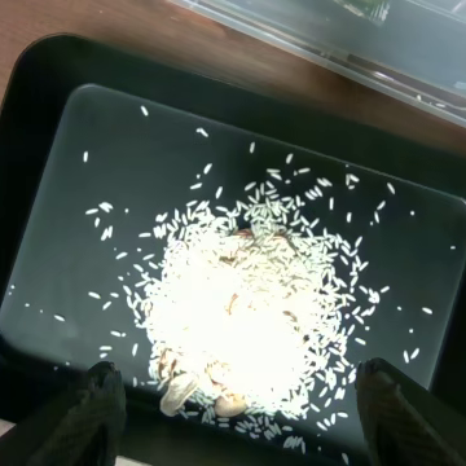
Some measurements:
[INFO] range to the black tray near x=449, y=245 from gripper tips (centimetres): 19.3
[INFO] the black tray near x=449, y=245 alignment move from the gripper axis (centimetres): right 12.3, down 4.0
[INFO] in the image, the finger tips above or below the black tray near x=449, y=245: below
